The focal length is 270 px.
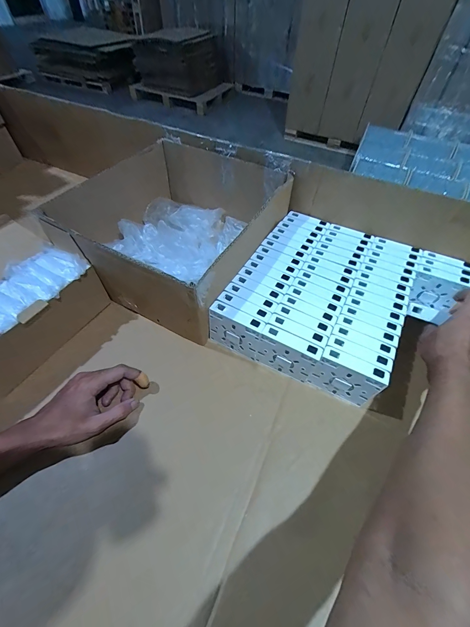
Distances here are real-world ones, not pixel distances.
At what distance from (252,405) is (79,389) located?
0.235 meters

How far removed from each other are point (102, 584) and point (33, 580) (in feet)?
0.235

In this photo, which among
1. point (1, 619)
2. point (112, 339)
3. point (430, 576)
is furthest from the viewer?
point (112, 339)

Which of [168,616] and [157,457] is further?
[157,457]

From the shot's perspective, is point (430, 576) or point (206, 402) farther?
point (206, 402)

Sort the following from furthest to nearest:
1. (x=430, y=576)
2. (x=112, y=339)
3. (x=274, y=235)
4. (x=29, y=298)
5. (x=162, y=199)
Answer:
(x=162, y=199)
(x=274, y=235)
(x=112, y=339)
(x=29, y=298)
(x=430, y=576)

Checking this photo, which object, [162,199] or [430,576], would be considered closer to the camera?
[430,576]

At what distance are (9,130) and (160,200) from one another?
0.485 metres

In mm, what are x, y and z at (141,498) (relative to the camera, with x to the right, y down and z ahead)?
(-115, 227, 327)

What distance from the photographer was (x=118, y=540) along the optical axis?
0.993 feet

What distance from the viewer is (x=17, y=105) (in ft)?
2.038

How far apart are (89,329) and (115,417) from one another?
17.7cm

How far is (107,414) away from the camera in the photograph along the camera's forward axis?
351 millimetres

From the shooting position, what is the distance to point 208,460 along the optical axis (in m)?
0.356

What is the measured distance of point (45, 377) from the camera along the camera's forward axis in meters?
0.411

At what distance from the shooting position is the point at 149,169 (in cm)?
59.1

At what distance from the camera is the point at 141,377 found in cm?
38.1

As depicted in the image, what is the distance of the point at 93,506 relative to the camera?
32.1 centimetres

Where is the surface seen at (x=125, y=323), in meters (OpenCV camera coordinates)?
(-0.193, 0.018, 0.469)

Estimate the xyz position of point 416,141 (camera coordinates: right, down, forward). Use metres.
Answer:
(1.480, -1.398, 2.170)

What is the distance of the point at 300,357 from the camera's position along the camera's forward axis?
36.9 centimetres

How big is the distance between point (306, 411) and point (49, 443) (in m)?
0.338

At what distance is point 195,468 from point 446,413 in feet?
0.970
